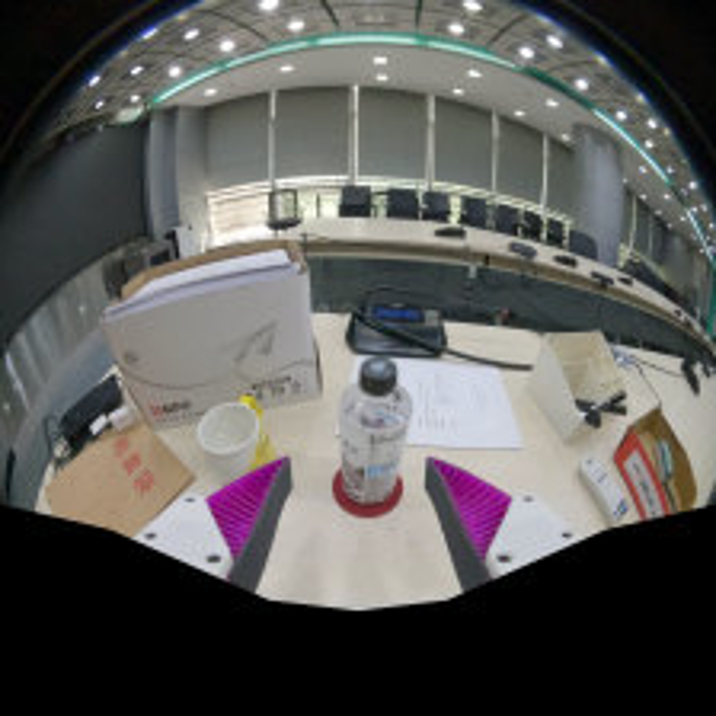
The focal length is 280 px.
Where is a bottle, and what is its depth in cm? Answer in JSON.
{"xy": [375, 413], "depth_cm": 22.4}
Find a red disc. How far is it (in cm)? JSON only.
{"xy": [353, 509], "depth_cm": 30.1}
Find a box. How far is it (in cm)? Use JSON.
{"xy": [177, 359], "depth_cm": 32.1}
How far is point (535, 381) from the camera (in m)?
0.452
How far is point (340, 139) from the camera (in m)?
3.552
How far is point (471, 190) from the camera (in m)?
4.169
